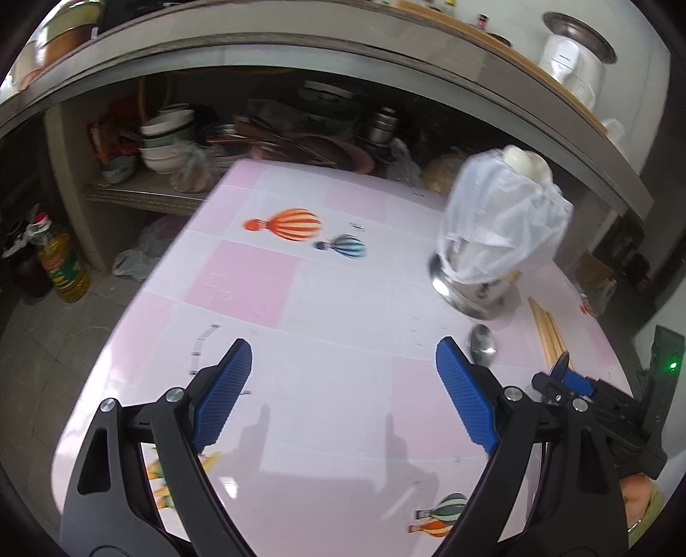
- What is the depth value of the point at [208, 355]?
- 7.4 inches
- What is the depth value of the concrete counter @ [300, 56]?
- 11.0 inches
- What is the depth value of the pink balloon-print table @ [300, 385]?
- 7.5 inches
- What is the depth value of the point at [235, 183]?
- 13.6 inches
